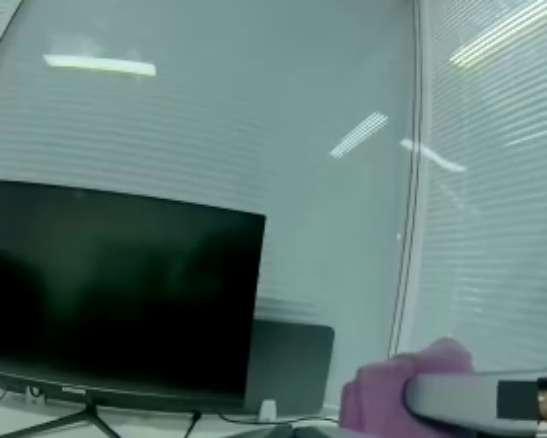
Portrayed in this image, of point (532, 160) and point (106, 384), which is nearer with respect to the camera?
point (106, 384)

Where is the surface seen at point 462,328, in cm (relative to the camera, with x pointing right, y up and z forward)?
(47.0, -25.3, 60.9)

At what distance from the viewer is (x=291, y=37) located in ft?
2.797

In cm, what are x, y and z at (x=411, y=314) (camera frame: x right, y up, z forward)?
(40.2, -26.5, 76.4)

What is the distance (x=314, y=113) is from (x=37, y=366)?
0.853 m

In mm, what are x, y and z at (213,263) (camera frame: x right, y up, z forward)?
(-106, -76, 509)

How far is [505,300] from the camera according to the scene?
1.737 ft

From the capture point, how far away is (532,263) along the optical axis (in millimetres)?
495

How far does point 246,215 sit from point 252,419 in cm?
45.5

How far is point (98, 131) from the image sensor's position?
0.668 meters

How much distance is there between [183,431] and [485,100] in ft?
3.604

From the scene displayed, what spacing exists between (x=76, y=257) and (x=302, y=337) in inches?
19.92

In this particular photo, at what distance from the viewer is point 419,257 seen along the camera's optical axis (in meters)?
0.802

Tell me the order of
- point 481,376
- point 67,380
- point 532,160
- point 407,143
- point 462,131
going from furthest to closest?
point 407,143
point 462,131
point 532,160
point 67,380
point 481,376

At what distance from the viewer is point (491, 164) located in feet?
2.147

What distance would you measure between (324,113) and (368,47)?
1.121 ft

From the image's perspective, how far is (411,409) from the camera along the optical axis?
0.459 feet

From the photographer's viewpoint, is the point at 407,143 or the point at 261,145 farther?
the point at 407,143

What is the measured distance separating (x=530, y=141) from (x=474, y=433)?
73.0 cm

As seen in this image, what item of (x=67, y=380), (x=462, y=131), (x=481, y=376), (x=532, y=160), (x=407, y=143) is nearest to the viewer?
(x=481, y=376)

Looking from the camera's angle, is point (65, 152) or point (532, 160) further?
point (65, 152)

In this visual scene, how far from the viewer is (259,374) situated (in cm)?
61.5

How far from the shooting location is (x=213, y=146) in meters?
0.729
